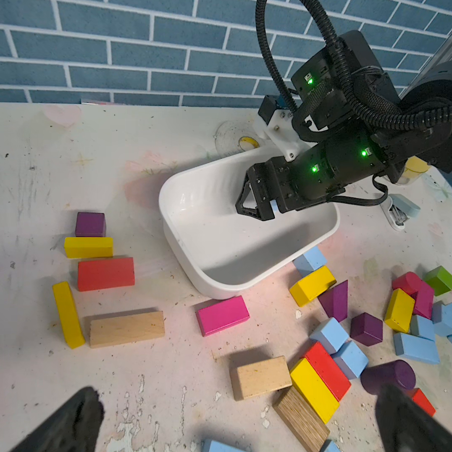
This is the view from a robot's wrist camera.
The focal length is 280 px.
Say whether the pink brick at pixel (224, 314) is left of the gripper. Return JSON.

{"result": true}

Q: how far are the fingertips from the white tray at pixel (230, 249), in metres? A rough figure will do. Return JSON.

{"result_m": 0.30}

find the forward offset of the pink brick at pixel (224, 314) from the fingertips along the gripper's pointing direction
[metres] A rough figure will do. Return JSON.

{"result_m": 0.20}

